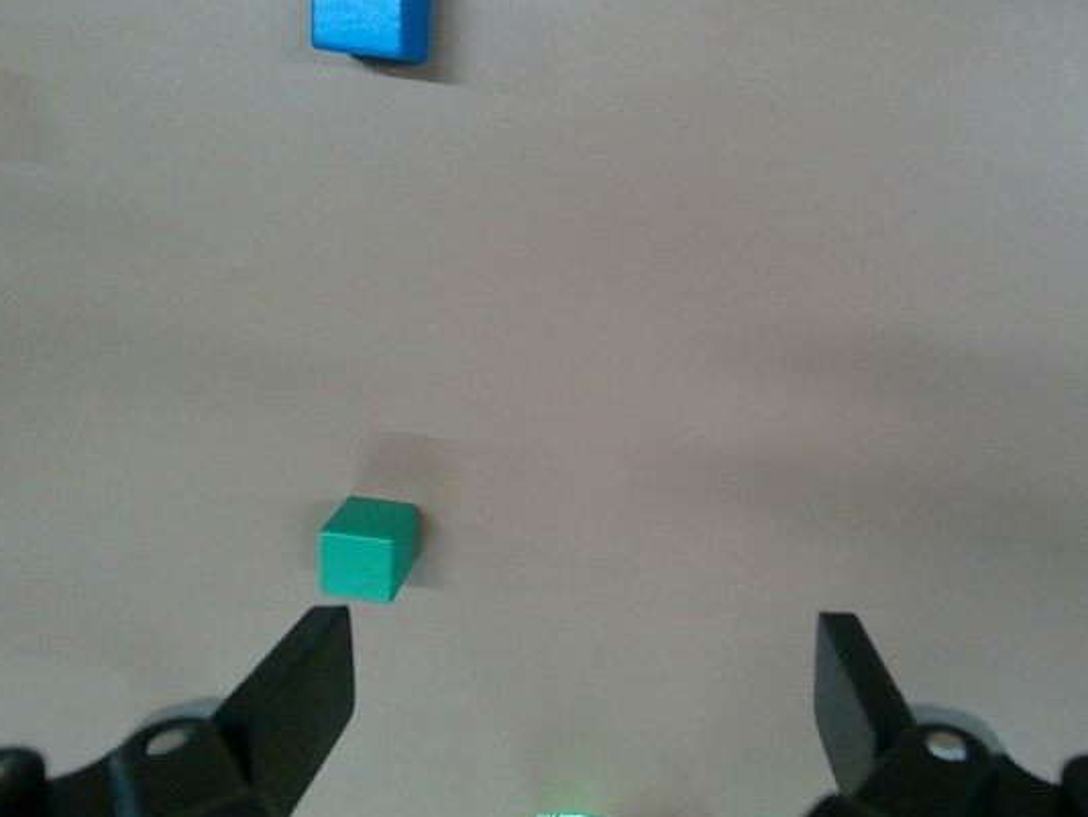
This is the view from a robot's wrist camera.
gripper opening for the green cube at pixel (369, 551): 6.6 centimeters
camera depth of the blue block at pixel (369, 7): 41.7 centimeters
